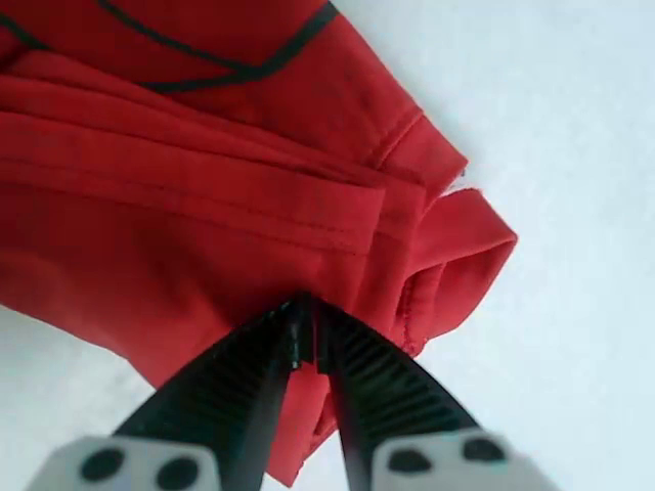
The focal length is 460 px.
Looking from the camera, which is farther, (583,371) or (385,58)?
(583,371)

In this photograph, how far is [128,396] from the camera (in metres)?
0.155

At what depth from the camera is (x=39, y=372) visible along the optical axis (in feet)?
0.482

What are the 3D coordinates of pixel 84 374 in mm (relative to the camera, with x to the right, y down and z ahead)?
(-82, 42, 150)

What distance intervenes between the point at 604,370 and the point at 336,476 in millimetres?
119

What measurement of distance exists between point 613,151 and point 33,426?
221 mm

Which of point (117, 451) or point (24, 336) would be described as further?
point (24, 336)

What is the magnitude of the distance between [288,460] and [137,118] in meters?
0.112

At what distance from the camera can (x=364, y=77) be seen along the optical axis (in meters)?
0.131

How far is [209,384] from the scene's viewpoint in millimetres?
96

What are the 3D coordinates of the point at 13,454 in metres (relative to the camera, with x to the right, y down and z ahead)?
(-0.108, 0.070, 0.152)

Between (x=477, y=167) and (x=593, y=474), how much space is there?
15.4cm

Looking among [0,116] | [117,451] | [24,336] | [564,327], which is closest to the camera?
[117,451]

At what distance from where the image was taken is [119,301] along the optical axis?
0.129 metres

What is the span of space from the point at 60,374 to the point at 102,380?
1.3 centimetres

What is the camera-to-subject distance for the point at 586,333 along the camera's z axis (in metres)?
0.187

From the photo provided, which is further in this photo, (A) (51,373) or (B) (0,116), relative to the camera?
(A) (51,373)

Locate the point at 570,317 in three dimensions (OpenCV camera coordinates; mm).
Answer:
(92, 28, 183)

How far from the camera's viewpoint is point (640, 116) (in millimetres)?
167

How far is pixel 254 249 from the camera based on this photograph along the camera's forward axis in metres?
0.130

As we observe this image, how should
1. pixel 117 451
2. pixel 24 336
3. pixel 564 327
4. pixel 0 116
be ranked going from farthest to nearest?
pixel 564 327 → pixel 24 336 → pixel 0 116 → pixel 117 451

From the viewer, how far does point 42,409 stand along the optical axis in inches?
5.91

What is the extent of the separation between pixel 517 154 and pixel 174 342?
0.419ft
